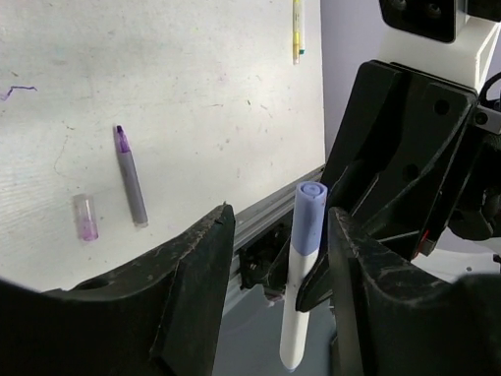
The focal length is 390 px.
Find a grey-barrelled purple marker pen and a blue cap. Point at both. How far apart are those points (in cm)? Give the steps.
Grey-barrelled purple marker pen: at (125, 155), depth ≈ 36.6 cm
Blue cap: at (310, 201), depth ≈ 14.8 cm
Offset in the image plane ≈ 16.9 cm
Depth offset = 36.6 - 14.8 = 21.8 cm
Total distance = √(offset in the image plane² + depth offset²) = √(16.9² + 21.8²) = 27.6 cm
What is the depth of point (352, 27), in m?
0.78
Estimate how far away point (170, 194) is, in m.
0.43
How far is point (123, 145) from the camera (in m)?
0.37
